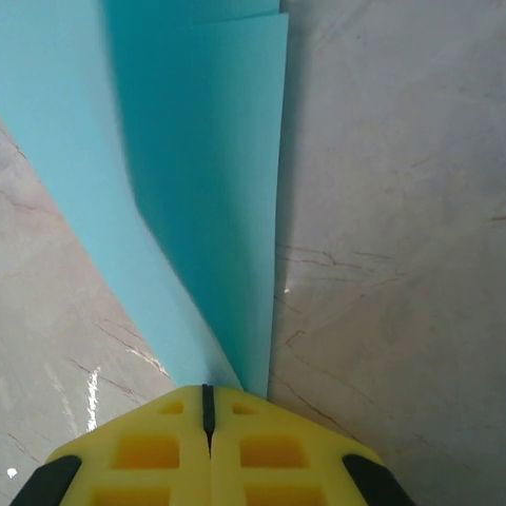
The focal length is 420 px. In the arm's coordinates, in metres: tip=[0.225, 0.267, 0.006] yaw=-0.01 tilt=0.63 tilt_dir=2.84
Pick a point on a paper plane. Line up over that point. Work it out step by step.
Paper plane: pixel (189, 158)
Spot straight below the gripper: (216, 406)
Error right in the picture ≈ -0.005 m
Error up in the picture ≈ 0.055 m
Picture right, in the arm's axes = (cos(yaw), sin(yaw)) = (cos(-0.01), sin(-0.01)) = (1.000, -0.010)
Picture up, in the arm's axes = (-sin(yaw), cos(yaw)) = (0.010, 1.000)
Move = error right × picture right + error up × picture up = -0.005 × (1.000, -0.010) + 0.055 × (0.010, 1.000) = (-0.004, 0.055) m
Target = tip + move = (0.225, 0.267) + (-0.004, 0.055) = (0.221, 0.322) m
Distance to move = √((-0.004)² + 0.055²) = 0.055 m
Lined up already (within 0.02 m)? 0.055 ≥ 0.02, so no
